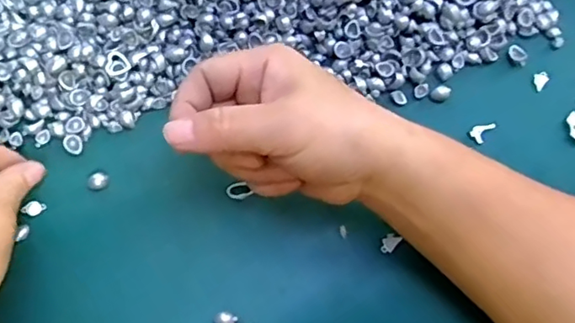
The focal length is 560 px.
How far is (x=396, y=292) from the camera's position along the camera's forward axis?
0.325 meters

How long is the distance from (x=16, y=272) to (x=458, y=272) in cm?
23.9

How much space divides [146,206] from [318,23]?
0.510ft

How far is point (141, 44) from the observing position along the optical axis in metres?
0.344

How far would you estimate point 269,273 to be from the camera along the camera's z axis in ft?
1.057

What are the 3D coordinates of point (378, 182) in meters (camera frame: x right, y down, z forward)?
(0.044, 0.010, 0.273)

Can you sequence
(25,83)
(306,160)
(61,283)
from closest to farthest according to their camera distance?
(306,160) < (61,283) < (25,83)

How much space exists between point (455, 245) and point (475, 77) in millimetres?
135

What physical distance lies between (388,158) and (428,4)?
15.3 cm

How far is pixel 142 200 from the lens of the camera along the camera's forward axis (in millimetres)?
329

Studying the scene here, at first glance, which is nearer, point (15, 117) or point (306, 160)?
point (306, 160)

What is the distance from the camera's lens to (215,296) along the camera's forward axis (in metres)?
0.313

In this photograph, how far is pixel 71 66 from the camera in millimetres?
336

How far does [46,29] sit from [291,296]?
0.716 feet

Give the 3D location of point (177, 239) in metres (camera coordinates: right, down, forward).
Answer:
(-0.064, 0.045, 0.322)

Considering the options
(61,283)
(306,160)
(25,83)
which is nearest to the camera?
(306,160)

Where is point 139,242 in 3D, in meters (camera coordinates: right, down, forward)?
(-0.086, 0.047, 0.319)

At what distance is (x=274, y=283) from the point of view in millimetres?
321

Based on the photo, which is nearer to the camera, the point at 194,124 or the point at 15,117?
the point at 194,124

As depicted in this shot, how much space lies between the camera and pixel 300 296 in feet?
1.048

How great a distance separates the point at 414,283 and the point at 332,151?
0.118 m

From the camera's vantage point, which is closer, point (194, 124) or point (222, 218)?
point (194, 124)

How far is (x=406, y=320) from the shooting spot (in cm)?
32.1
